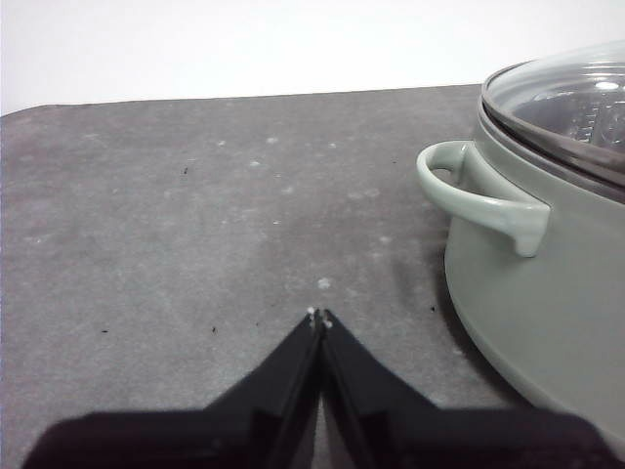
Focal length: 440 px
<question>How far away from the viewer does the spot at (602, 250) sit?
a: 16.4cm b: 171.7cm c: 78.5cm d: 35.9cm</question>
<answer>a</answer>
<question>If I'm looking through this camera, how far away is the spot at (601, 422)?
a: 18.8cm b: 7.4cm c: 11.8cm d: 29.9cm</question>
<answer>a</answer>
<question>How far away from the viewer does the spot at (596, 371) sit?
a: 29.4cm b: 18.2cm c: 47.4cm</question>
<answer>b</answer>
